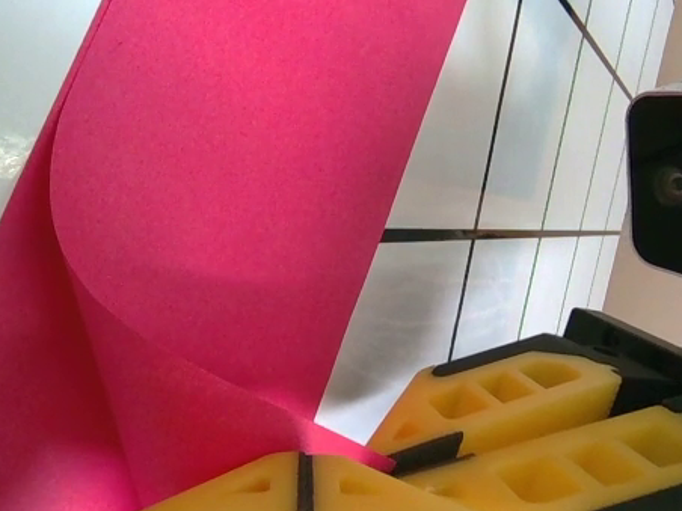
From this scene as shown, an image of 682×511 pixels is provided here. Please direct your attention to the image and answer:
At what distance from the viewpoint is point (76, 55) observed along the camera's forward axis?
3.07 inches

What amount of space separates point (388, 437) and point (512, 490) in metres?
0.025

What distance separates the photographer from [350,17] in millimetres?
130

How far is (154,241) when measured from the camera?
0.096m

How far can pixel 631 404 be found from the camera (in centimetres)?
13.1

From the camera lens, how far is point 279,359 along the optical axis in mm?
134

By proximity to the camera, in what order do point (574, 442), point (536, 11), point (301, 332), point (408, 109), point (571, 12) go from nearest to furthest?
1. point (574, 442)
2. point (301, 332)
3. point (408, 109)
4. point (536, 11)
5. point (571, 12)

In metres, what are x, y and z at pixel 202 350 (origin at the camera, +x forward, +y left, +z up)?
(0.111, 0.026, -0.018)

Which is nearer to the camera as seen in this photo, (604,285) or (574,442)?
(574,442)

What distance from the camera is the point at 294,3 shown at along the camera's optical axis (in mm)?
114

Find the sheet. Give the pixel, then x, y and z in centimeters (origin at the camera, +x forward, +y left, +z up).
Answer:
(257, 172), at (11.5, 1.6, 1.6)

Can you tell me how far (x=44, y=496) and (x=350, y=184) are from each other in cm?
9.2

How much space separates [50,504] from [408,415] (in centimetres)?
6.9

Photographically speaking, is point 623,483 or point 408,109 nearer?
point 623,483

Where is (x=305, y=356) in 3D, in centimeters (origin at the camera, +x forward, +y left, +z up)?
(14.3, 0.9, -2.4)

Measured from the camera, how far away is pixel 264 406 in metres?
0.088

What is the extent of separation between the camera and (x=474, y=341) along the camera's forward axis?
257 mm

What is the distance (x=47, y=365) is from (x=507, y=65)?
0.189 metres
